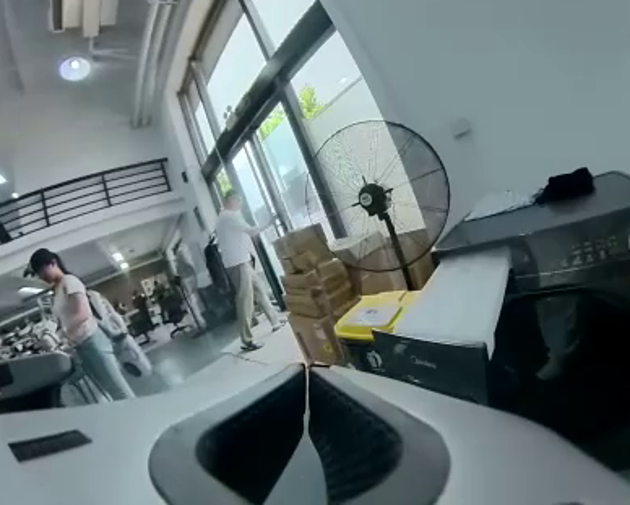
what's the gap in depth from the point at 426,198 to the point at 301,231
Use m. No need to be exact. Reply in plain English. Approximately 0.5 m.
How far would I have to move to get from the point at 426,198 to the point at 234,239 in a straight line (m)? No need to be exact. Reply in plain English. Looks like 2.2 m.
Is it the point at 195,38 or the point at 197,140 that's farther from the camera? Reply in plain English. The point at 197,140 sits farther back.
